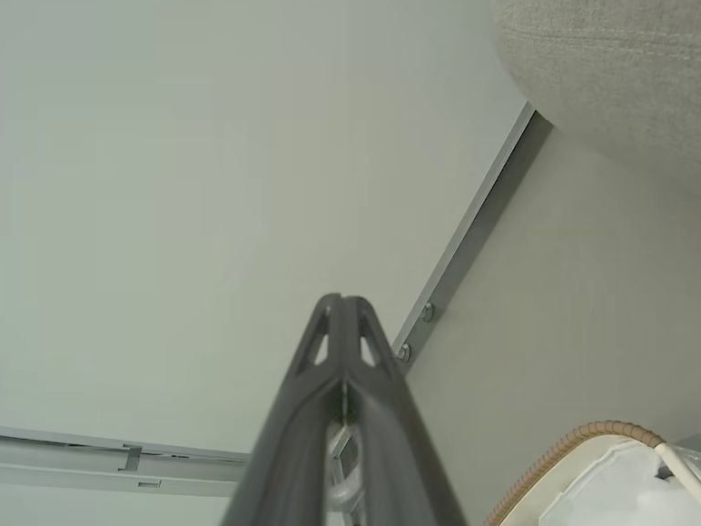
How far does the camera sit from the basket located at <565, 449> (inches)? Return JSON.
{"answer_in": 15.4}
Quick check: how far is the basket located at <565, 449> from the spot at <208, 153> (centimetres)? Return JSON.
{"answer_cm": 53.4}
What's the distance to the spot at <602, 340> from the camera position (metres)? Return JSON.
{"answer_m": 0.548}
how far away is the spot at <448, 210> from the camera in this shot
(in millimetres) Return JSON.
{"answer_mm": 723}
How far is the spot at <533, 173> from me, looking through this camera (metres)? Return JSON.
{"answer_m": 0.725}
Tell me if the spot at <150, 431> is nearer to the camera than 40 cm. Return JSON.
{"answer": false}
